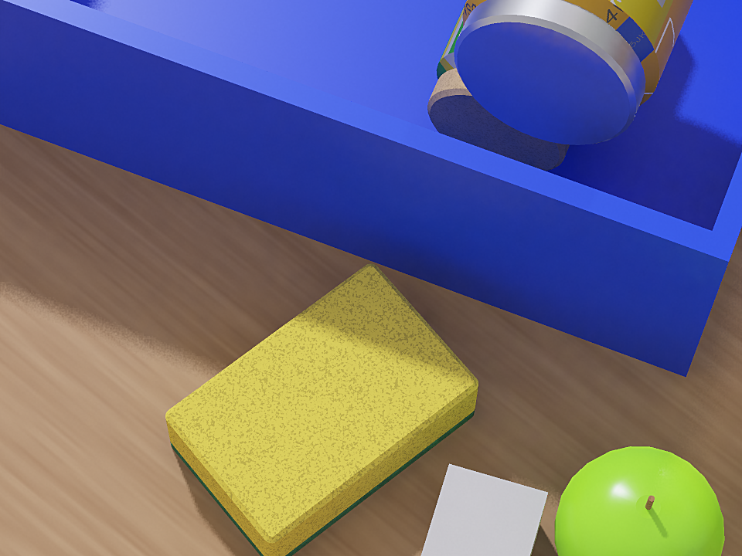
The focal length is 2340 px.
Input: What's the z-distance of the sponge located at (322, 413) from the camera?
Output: Approx. 94.6 centimetres
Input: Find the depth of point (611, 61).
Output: Approx. 88.4 centimetres
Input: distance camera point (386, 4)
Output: Approx. 106.2 centimetres
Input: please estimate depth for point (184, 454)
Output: Approx. 96.1 centimetres
